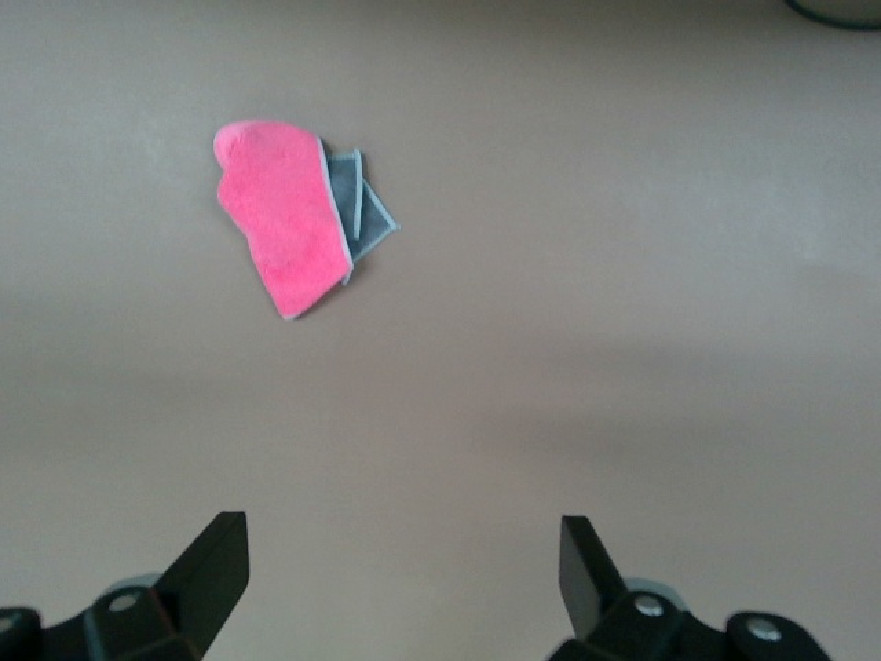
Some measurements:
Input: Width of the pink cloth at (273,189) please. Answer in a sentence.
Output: In reality, the pink cloth at (273,189) is 91 millimetres wide.
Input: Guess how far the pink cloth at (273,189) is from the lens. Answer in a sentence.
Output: Seen from the camera, the pink cloth at (273,189) lies at a depth of 492 millimetres.
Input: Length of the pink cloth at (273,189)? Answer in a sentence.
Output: The maximum extent of the pink cloth at (273,189) is roughly 180 millimetres.
